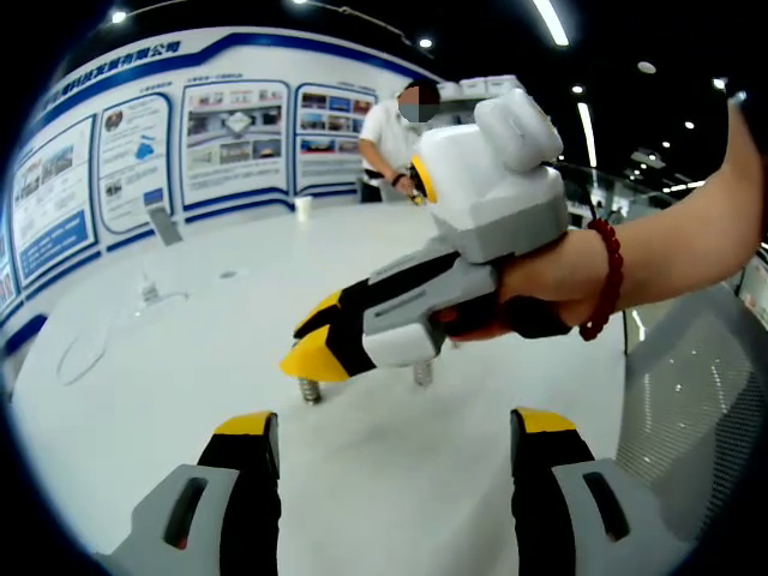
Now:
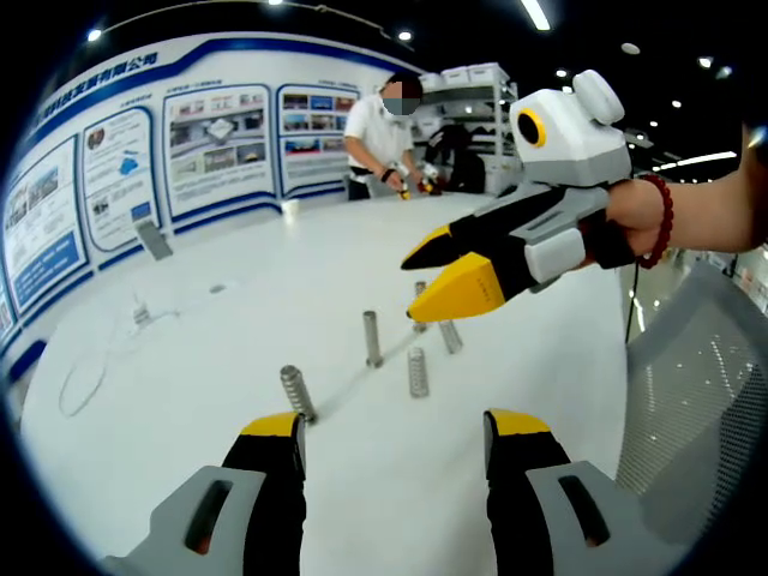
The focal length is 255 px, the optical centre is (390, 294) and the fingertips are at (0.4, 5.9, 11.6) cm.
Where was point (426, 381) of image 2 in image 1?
[430, 371]
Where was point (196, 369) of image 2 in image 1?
[198, 349]
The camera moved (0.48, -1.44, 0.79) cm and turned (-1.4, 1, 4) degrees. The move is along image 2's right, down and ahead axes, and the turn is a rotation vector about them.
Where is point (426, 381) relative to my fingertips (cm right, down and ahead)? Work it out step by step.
Match in image 1: (430, 371)
Lens distortion: small
Without the rotation = (430, 371) rotated by (1.4, -1, -4) degrees = (430, 361)
Parallax in y = 361 - 381 = -20 px
Pixels from centre = 361 - 294 = 67 px
Depth = (focal length * move down - pixels from centre * move ahead) / parallax = (255 * (-1.44) - 67 * 0.79) / (-20) = (-367.2 - 52.93) / (-20) = -420.13 / (-20) = 21.0 cm
Right of the camera: about 3.1 cm
Down from the camera: about 7.6 cm
Offset = (right, down, depth) - fingertips = (3.1, 7.6, 21.0) - (0.4, 5.9, 11.6) = (2.7, 1.7, 9.4) cm
Between the fingers? no
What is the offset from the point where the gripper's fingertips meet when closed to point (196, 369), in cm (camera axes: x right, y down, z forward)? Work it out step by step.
Match in image 1: (198, 349)
Lens distortion: too large to triangulate
Estimated depth: about 22.3 cm
Right of the camera: about -22.5 cm
Down from the camera: about 8.7 cm
Offset = (right, down, depth) - fingertips = (-22.5, 8.7, 22.3) - (0.4, 5.9, 11.6) = (-22.9, 2.8, 10.7) cm
Between the fingers? no
